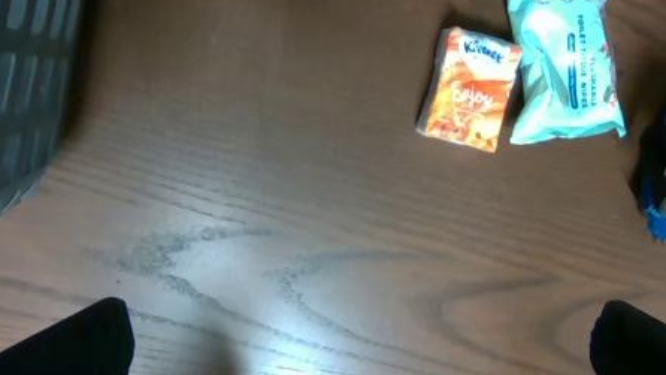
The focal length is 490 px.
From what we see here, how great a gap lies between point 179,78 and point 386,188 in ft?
0.514

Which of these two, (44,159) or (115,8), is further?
(115,8)

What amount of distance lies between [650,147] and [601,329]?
28.1 centimetres

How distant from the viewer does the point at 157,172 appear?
0.325 meters

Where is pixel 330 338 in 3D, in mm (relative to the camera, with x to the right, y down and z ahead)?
(-1, 109, 360)

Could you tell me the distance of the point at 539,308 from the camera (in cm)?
37.4

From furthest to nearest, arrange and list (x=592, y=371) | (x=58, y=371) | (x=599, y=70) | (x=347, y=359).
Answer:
(x=592, y=371) > (x=347, y=359) > (x=599, y=70) > (x=58, y=371)

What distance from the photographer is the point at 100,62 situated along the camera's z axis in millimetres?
308

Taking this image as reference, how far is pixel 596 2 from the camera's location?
0.297m

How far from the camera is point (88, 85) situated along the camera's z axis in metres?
0.310

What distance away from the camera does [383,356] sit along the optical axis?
36.7cm

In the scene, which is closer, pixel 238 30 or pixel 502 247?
pixel 238 30

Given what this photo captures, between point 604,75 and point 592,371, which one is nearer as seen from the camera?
point 604,75

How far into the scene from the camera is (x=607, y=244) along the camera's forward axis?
370 millimetres

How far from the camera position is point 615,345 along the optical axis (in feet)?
0.287

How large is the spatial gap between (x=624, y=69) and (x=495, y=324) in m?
0.217

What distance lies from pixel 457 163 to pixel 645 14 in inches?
7.15

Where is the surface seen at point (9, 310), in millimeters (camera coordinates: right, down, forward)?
(-211, 80, 332)

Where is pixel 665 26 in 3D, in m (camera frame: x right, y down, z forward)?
(0.251, -0.121, 0.343)

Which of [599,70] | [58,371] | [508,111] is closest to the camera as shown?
[58,371]

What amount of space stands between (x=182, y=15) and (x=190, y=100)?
5.4cm

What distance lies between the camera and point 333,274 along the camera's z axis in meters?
0.351

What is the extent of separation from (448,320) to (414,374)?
49 millimetres
